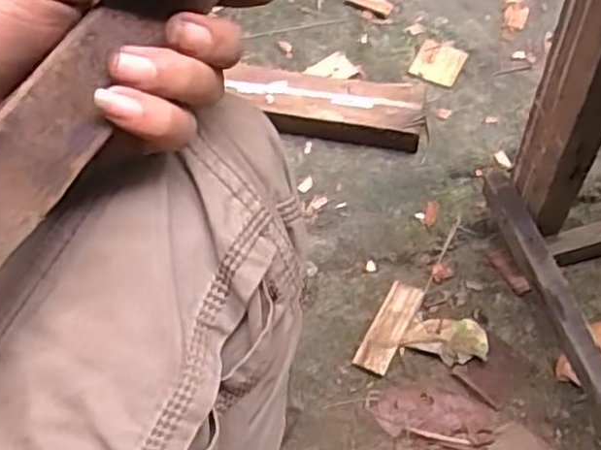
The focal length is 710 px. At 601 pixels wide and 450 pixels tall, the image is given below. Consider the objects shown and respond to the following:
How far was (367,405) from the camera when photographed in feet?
2.223

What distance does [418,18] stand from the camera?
0.929 meters

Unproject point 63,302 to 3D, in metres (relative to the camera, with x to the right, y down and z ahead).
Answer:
(-0.085, 0.028, 0.259)

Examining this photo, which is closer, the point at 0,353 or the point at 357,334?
the point at 0,353

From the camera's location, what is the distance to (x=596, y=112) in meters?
0.555

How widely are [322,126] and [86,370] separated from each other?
1.939ft

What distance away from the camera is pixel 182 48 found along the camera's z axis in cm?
24.7

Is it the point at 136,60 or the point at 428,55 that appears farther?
the point at 428,55

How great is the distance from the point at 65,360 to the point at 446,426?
478mm

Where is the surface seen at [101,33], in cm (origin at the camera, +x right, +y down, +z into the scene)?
(-6.6, -6.4, 24.0)

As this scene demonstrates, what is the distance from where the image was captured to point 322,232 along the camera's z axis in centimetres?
78.1

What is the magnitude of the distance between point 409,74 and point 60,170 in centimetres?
70.6

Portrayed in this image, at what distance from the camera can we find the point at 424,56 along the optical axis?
0.889 metres

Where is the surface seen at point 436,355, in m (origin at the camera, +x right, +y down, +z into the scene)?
(0.134, 0.129, 0.696)

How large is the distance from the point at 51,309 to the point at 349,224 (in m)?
0.547

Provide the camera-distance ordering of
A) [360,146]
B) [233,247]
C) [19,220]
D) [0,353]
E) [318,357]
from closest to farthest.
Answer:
[19,220]
[0,353]
[233,247]
[318,357]
[360,146]

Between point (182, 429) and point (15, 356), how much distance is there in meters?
0.065

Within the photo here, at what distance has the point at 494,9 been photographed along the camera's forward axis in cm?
94.1

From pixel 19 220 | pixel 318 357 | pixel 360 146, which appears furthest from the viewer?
pixel 360 146

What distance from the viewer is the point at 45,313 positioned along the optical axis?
258mm

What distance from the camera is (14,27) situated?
22.5cm

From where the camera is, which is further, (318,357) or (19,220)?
(318,357)

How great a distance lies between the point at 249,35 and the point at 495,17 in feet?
1.080
